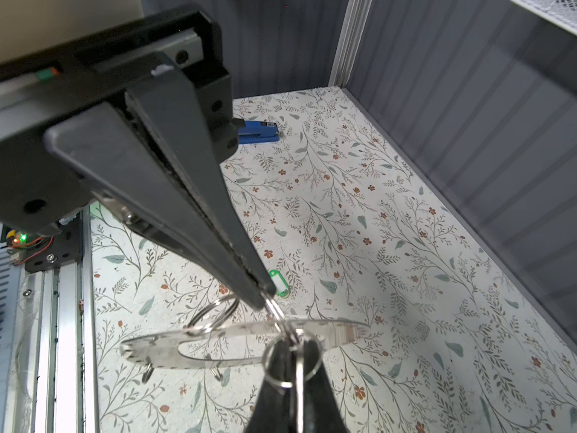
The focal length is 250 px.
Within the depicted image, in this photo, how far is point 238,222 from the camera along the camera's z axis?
0.297 feet

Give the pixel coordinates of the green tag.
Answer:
(279, 282)

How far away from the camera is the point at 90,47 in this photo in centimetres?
8.6

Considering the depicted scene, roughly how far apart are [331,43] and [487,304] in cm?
75.5

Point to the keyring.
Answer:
(241, 343)

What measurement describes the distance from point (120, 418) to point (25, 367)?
0.140 m

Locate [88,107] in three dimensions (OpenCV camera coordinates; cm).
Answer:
(-6.0, -3.1, 7.8)

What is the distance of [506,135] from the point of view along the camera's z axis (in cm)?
47.5

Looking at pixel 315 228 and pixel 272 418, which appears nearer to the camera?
pixel 272 418

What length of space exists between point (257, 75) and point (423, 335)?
0.730 m

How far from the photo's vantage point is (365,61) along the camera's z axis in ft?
2.481

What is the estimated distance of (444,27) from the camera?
524 mm

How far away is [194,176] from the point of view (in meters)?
0.087

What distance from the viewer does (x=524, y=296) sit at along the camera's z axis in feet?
1.635

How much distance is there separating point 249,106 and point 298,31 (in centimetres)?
24.1

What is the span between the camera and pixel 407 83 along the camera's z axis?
64.4 cm

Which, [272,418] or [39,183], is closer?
[272,418]

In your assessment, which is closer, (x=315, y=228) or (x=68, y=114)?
(x=68, y=114)

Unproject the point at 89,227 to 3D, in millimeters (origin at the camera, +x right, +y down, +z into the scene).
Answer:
(-347, 17, 456)
